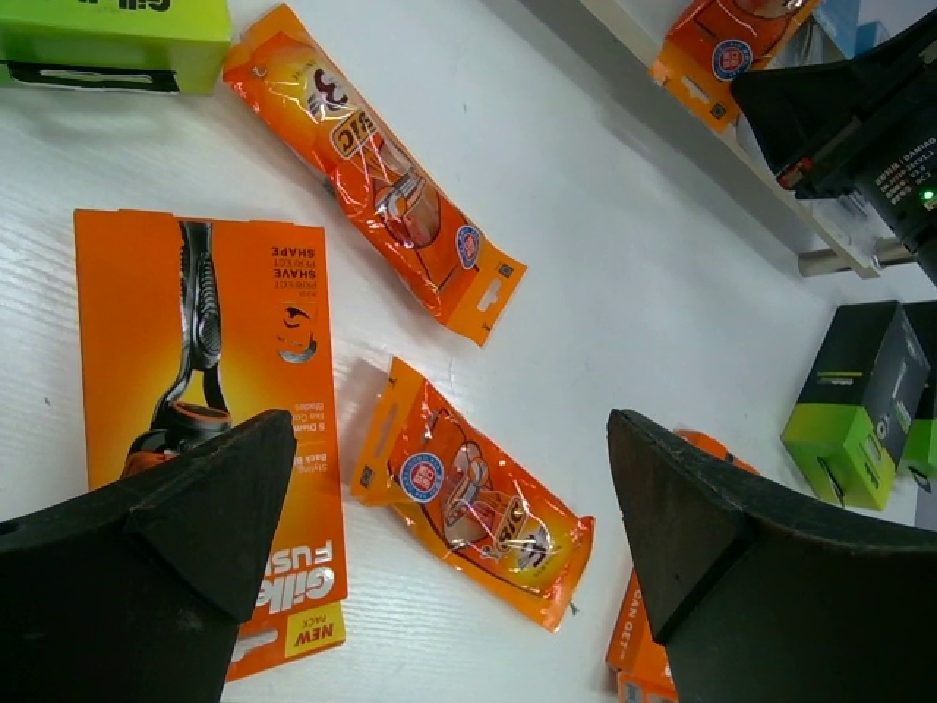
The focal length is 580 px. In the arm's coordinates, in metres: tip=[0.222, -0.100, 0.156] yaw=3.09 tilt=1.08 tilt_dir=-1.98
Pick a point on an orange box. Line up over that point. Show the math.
Orange box: pixel (186, 300)
Going straight down, the gripper lands at: (302, 416)
Gap right in the picture ≈ -0.050 m
Gap up in the picture ≈ 0.048 m
Picture right, in the arm's axes = (cos(yaw), sin(yaw)) = (cos(3.09), sin(3.09)) = (-0.999, 0.052)
Picture up, in the arm's axes = (-sin(yaw), cos(yaw)) = (-0.052, -0.999)
Move = gap right * picture right + gap up * picture up = -0.050 * (-0.999, 0.052) + 0.048 * (-0.052, -0.999) = (0.047, -0.051) m
Target = tip + move = (0.222, -0.100) + (0.047, -0.051) = (0.269, -0.151) m
Distance to move = sqrt(0.047^2 + (-0.051)^2) = 0.069 m
Lined up before the move (within 0.02 m)? 0.069 >= 0.02, so no
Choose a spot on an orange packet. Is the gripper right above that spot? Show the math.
Orange packet: pixel (470, 504)
Going straight down, the gripper lands at: (302, 416)
Gap right in the picture ≈ 0.097 m
Gap up in the picture ≈ -0.050 m
Picture right, in the arm's axes = (cos(yaw), sin(yaw)) = (cos(3.09), sin(3.09)) = (-0.999, 0.052)
Picture up, in the arm's axes = (-sin(yaw), cos(yaw)) = (-0.052, -0.999)
Move = gap right * picture right + gap up * picture up = 0.097 * (-0.999, 0.052) + (-0.050) * (-0.052, -0.999) = (-0.094, 0.055) m
Target = tip + move = (0.222, -0.100) + (-0.094, 0.055) = (0.128, -0.045) m
Distance to move = sqrt((-0.094)^2 + 0.055^2) = 0.109 m
Lined up (within 0.02 m)? 0.109 >= 0.02, so no
